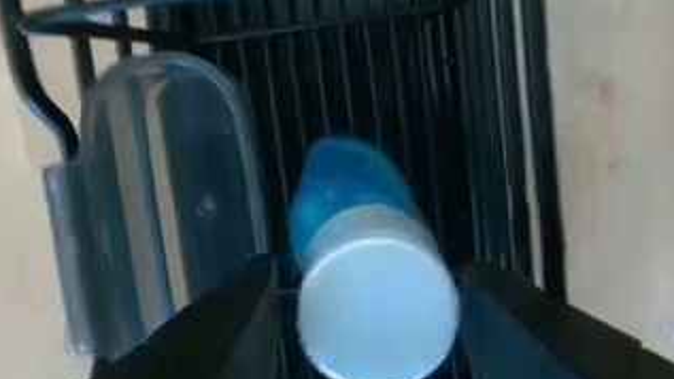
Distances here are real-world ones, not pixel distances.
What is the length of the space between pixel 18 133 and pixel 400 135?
10.4 centimetres

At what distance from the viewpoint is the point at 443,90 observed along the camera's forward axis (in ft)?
0.58

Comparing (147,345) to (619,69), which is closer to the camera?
(147,345)

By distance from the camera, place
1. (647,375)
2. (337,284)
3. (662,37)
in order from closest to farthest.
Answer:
(647,375) < (337,284) < (662,37)

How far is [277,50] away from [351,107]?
0.03 meters

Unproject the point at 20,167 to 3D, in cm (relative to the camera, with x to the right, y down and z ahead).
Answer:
(-8.8, -0.6, 18.7)

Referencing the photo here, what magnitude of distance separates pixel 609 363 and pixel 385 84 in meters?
0.12

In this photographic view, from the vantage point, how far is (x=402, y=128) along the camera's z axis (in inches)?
7.10

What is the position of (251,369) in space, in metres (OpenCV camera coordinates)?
(-0.010, 0.022, 0.083)

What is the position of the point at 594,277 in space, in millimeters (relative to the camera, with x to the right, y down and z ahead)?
(67, 23, 183)

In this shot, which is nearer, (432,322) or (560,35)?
(432,322)

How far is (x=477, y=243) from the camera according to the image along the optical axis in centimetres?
18.2

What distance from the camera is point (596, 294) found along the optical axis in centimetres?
18.3

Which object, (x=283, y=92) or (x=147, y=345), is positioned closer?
(x=147, y=345)

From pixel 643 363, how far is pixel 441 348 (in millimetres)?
31

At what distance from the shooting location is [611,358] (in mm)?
74

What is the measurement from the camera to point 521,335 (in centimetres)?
8.4

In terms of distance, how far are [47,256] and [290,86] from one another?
0.275ft

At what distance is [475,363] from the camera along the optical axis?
10.0cm

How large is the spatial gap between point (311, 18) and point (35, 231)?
9.7cm

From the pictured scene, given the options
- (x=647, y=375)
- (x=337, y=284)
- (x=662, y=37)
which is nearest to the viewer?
(x=647, y=375)

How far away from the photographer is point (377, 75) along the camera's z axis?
178 mm

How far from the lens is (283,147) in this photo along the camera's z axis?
7.17 inches
